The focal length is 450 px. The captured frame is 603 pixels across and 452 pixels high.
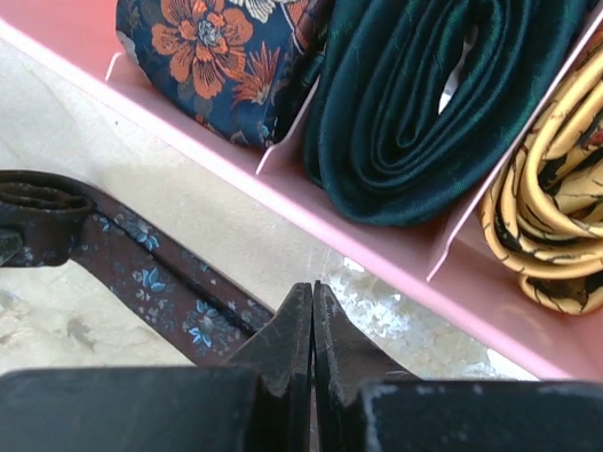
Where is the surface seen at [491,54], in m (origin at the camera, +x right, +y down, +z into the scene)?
(0.062, -0.056, 0.146)

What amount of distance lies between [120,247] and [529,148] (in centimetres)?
19.5

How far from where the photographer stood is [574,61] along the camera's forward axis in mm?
119

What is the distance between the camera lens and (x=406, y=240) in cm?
14.4

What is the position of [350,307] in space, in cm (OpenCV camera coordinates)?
(2.4, 4.0, 21.8)

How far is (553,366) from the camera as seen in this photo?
0.376 feet

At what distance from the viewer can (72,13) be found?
0.176 meters

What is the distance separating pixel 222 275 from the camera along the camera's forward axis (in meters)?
0.235

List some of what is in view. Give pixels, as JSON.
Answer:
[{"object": "navy flowered tie", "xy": [217, 37]}, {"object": "dark green tie", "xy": [422, 84]}, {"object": "gold tie", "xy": [594, 185]}]

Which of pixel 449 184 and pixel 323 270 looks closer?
pixel 449 184

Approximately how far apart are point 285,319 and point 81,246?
17.0 centimetres

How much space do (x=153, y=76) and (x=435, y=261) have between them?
106mm

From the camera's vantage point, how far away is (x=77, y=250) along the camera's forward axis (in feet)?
0.783

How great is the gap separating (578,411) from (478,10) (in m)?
0.151

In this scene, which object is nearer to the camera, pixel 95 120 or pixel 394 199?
pixel 394 199

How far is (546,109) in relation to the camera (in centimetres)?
12.0

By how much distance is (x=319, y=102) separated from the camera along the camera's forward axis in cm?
13.8

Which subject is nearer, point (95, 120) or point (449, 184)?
point (449, 184)
